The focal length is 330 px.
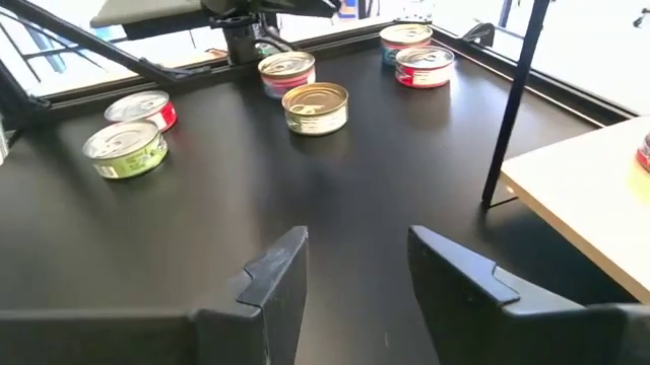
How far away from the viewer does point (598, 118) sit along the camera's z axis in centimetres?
39.1

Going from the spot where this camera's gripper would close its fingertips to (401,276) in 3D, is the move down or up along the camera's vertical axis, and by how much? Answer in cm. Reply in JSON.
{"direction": "down", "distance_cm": 5.4}

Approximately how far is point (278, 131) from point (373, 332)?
29.1cm

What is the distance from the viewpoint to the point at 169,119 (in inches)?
18.43

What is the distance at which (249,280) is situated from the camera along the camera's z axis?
69 millimetres

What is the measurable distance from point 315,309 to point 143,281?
0.151 metres

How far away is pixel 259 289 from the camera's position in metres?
0.065

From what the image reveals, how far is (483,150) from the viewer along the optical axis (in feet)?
1.220

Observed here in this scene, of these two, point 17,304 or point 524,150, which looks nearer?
point 17,304

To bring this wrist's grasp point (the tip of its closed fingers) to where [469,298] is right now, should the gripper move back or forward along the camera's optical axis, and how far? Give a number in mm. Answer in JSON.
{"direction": "back", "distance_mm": 41}

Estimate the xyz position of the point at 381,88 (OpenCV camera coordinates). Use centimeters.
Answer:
(7.6, -14.7, 50.7)

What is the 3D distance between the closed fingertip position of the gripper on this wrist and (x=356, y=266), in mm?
169

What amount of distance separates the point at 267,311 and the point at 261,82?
0.551 meters

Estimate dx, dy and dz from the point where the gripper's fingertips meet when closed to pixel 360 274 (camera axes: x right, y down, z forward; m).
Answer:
(0.012, 0.053, 0.156)

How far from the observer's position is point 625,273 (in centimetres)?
20.2

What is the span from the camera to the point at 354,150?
1.285ft

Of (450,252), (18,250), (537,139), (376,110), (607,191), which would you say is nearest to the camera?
(450,252)

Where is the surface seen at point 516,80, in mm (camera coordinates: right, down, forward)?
(129, -73, 231)

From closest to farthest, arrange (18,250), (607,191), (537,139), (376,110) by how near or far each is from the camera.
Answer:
(607,191) → (18,250) → (537,139) → (376,110)

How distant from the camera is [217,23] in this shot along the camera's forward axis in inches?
20.69

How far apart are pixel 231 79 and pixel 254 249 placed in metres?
0.391

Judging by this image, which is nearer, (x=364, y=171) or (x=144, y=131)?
(x=364, y=171)

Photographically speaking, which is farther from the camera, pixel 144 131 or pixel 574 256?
pixel 144 131

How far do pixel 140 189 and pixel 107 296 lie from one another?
140 millimetres

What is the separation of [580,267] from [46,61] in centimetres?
381.0

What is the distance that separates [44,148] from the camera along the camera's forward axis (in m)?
0.466

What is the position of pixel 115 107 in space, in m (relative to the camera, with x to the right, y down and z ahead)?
(-0.307, -0.109, 0.464)
